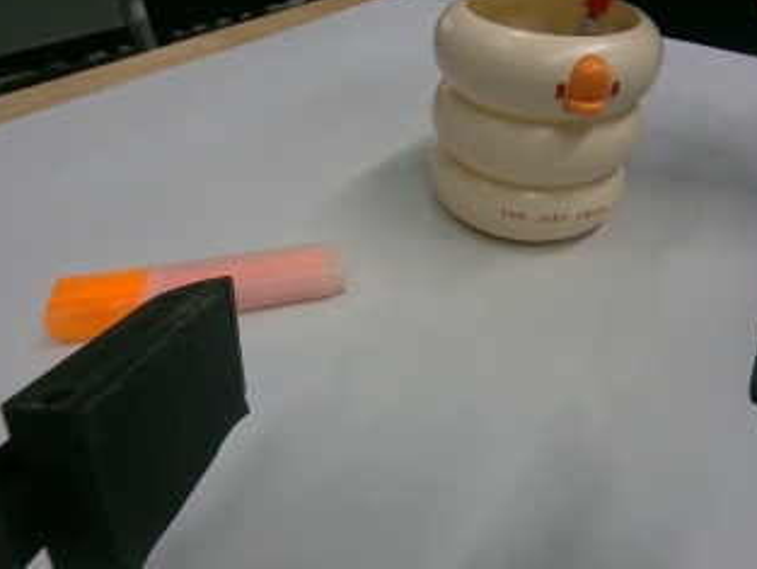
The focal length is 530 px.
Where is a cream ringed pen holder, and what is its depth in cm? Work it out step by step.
Pixel: (538, 124)
Edge pixels: (433, 111), (639, 117)
Size in pixels = sqrt((639 - 433)**2 + (117 - 111)**2) = 206 px
Physical size ~ 9.4 cm
Distance = focal length * physical size / size in pixels = 530 * 9.4 / 206 = 24.2 cm
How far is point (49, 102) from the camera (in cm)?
40.0
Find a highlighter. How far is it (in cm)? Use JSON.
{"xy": [286, 274], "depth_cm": 22.4}
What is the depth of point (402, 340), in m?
0.216
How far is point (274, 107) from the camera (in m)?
0.368
